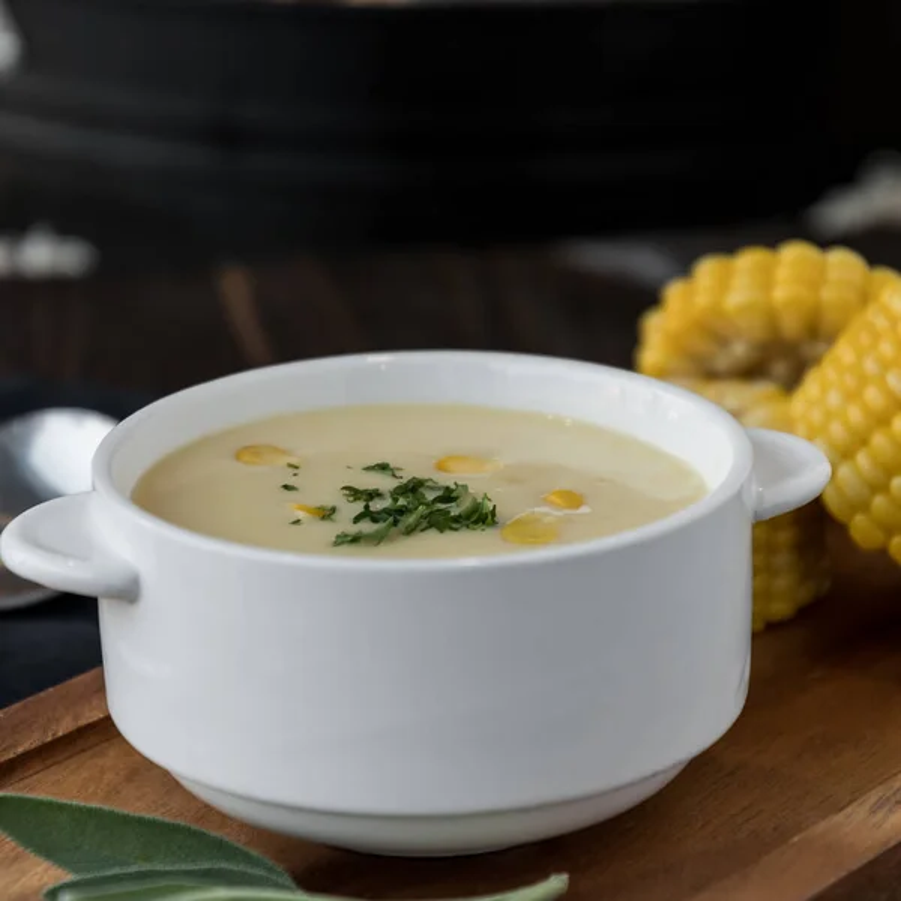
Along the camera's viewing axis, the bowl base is 41.6 cm out.
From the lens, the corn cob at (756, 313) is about 55.6 cm away.
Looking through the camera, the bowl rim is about 40.0 cm away.
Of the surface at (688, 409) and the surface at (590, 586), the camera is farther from the surface at (688, 409).
